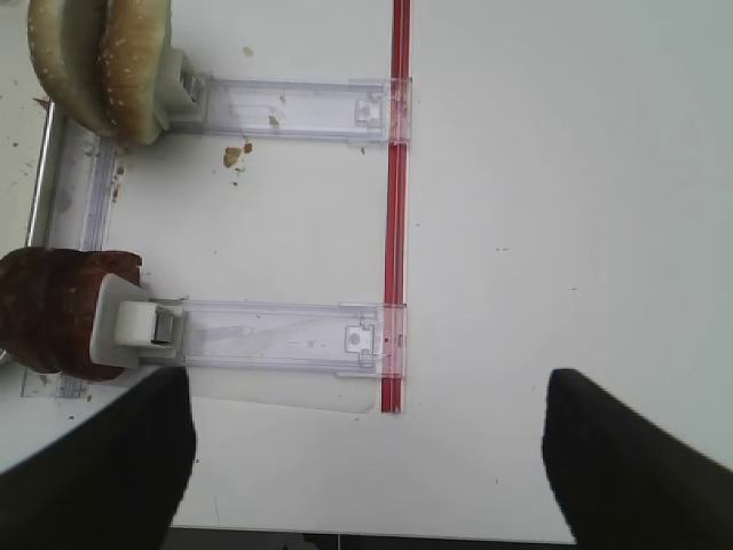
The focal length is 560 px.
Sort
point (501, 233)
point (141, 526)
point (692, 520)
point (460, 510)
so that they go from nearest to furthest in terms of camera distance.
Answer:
point (692, 520)
point (141, 526)
point (460, 510)
point (501, 233)

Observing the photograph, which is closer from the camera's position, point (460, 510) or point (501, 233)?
point (460, 510)

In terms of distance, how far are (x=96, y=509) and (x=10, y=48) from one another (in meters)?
0.34

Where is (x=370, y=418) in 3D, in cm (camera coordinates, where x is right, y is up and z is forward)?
(0.0, -8.3, 28.8)

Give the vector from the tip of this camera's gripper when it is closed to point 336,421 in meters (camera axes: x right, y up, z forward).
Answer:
(-0.017, -0.051, 0.168)

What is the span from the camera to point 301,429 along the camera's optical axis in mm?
286

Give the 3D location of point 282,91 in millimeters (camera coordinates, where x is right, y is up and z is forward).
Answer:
(-51, 98, 328)

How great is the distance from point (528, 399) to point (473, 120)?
0.521ft

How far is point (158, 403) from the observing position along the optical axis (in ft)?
0.33

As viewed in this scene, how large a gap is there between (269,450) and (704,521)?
244 millimetres

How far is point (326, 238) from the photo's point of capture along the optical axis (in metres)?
0.31

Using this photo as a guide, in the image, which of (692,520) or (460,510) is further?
(460,510)

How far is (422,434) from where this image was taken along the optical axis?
28.6 centimetres

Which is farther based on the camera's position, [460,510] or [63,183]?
[63,183]

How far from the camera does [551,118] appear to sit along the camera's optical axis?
1.074 feet

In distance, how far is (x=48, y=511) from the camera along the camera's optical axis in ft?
0.23

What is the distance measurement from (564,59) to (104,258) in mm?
276

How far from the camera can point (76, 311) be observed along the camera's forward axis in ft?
0.78

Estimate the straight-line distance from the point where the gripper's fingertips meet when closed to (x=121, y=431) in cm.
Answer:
4.9

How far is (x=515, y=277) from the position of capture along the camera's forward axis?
30.6 centimetres

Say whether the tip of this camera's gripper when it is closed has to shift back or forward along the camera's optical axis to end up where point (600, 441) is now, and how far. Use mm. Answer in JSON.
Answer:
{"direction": "back", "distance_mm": 26}

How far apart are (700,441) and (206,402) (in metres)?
0.25

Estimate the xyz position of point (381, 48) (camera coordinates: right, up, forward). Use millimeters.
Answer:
(7, 125, 336)

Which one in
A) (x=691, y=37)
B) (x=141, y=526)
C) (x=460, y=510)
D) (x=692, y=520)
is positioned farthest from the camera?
(x=691, y=37)

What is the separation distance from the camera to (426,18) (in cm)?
34.1

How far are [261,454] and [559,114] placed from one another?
0.823 feet

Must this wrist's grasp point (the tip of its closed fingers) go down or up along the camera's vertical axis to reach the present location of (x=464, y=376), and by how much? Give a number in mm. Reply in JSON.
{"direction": "down", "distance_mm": 29}
